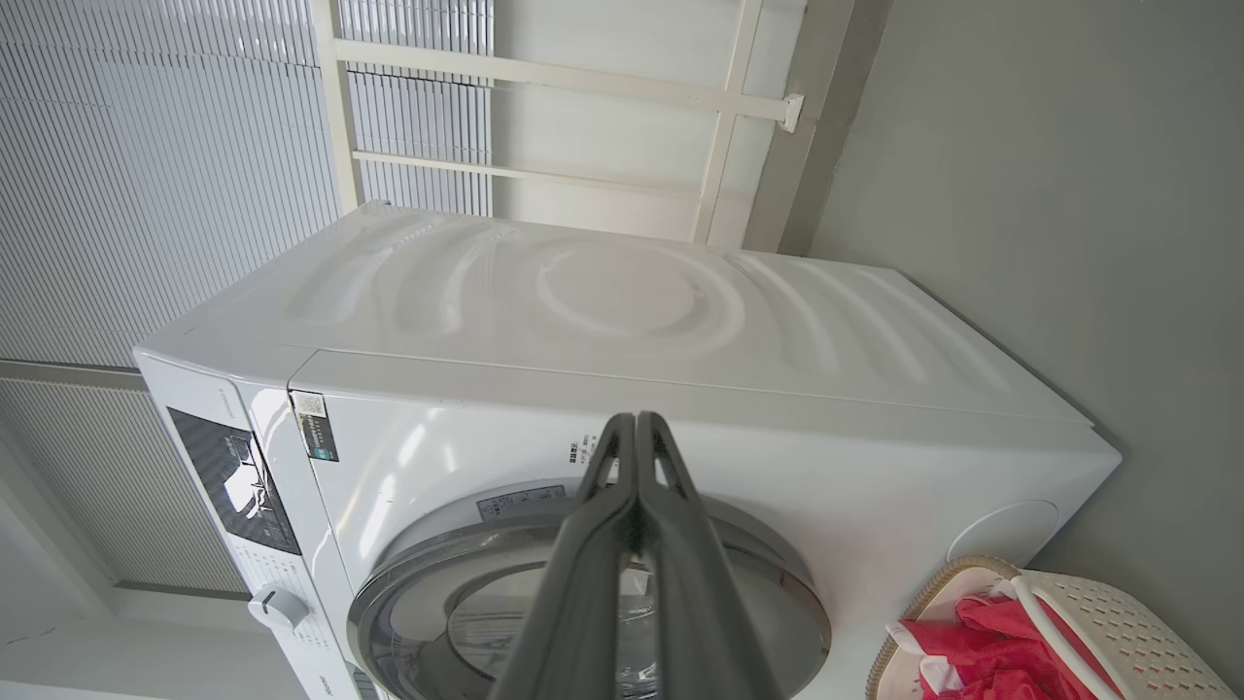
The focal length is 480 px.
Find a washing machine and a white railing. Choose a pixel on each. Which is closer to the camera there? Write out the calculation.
Washing machine: at (391, 387), depth ~ 35.0 cm
White railing: at (585, 79), depth ~ 95.3 cm
Compare the depths: 35.0 < 95.3
Answer: washing machine
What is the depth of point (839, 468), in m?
0.370
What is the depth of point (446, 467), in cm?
38.6
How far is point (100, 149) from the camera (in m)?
1.012
